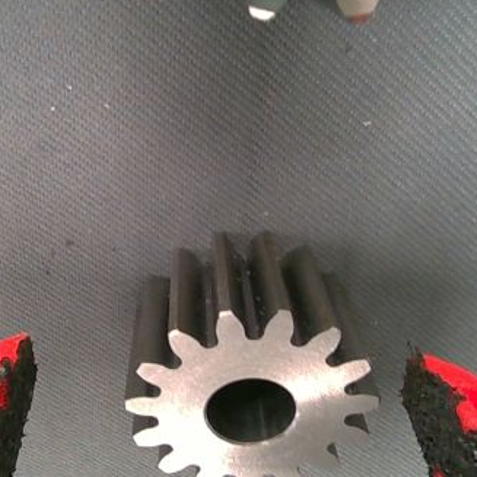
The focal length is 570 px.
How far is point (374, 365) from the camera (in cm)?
12.3
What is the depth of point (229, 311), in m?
0.086
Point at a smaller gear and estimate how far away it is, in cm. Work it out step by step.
Pixel: (251, 375)
Opposite edges: (127, 408), (352, 325)
Span in the image = √((352 - 127)² + (408 - 325)²) = 240 px
Real span ≈ 4.0 cm
Distance from the camera = focal length × real span / span in the image = 570 × 4.0 / 240 = 9.5 cm
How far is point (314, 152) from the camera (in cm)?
10.0
